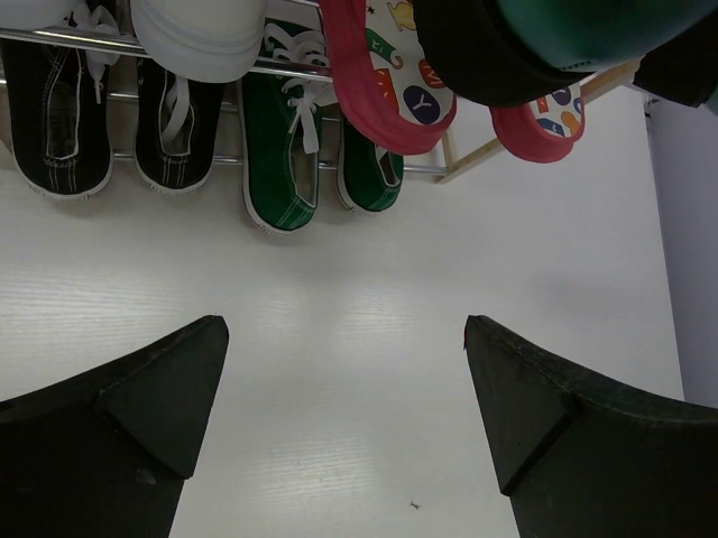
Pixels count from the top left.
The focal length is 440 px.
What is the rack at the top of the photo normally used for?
It is used for storing shoes and keeping them organised.
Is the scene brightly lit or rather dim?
Rather dim
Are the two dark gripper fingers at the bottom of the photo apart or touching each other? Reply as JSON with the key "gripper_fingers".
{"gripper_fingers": "apart"}
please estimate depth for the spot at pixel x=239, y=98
From the viewpoint of this photo, the spot at pixel x=239, y=98 is 42 centimetres away.
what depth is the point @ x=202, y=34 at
From the lens, the point @ x=202, y=34 is about 23 centimetres away.
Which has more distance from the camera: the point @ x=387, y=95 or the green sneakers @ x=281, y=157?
Measured from the camera, the farther of the green sneakers @ x=281, y=157 and the point @ x=387, y=95 is the green sneakers.
